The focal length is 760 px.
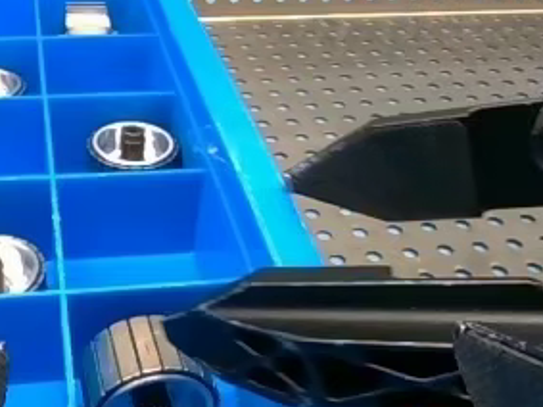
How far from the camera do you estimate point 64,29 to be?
36.5cm

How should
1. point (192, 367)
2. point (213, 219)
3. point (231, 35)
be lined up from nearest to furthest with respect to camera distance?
point (192, 367)
point (213, 219)
point (231, 35)

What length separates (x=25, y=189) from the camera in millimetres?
228

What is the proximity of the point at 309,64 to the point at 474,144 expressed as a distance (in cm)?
29.2

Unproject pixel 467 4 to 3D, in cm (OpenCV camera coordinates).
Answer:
(13.7, -14.1, 57.4)

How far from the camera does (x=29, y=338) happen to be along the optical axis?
195 mm

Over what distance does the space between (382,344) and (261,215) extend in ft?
0.234

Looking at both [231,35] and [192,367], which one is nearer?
[192,367]

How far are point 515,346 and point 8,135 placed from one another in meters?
0.218

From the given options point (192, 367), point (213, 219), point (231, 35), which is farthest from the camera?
point (231, 35)

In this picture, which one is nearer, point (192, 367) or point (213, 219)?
point (192, 367)

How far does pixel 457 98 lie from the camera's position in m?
0.477

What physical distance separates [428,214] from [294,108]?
0.734ft

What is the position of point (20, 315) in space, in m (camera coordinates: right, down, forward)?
(-0.065, 0.029, 0.189)

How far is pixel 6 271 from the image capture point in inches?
8.27

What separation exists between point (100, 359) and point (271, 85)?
28.2cm

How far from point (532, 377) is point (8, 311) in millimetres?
138

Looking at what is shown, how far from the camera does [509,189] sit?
0.197m

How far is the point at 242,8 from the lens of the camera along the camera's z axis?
0.518 meters

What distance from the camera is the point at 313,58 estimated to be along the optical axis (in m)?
0.486

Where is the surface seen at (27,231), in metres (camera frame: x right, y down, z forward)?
(-0.078, 0.009, 0.234)

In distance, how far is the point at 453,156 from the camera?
199mm

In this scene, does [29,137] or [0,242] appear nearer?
[0,242]
